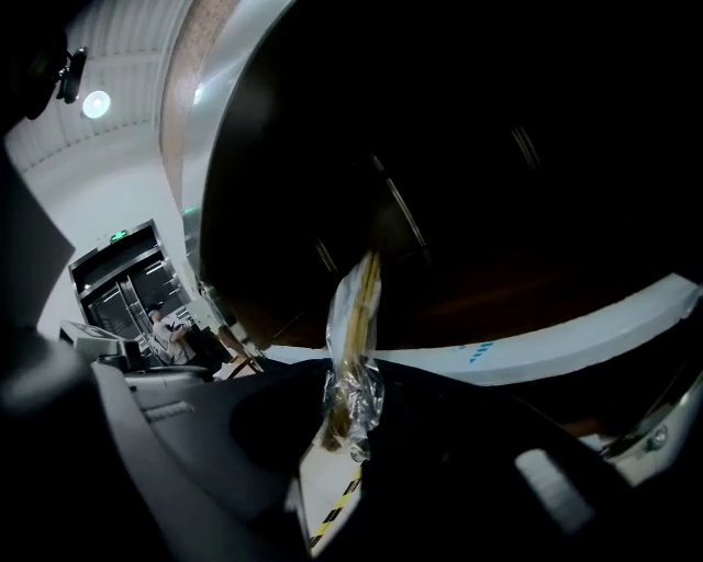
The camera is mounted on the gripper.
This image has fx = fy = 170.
Between the spot at (408,255) and the spot at (224,360), the one that comes first in depth is the spot at (408,255).
Between the spot at (393,228) and the spot at (196,307), the nearer to the camera turns out to be the spot at (393,228).
From the lens, the spot at (409,249) is about 47 cm away.
The photo places the spot at (245,344) at a depth of 38 cm.
The spot at (393,212) appears at a camera distance of 45 cm.
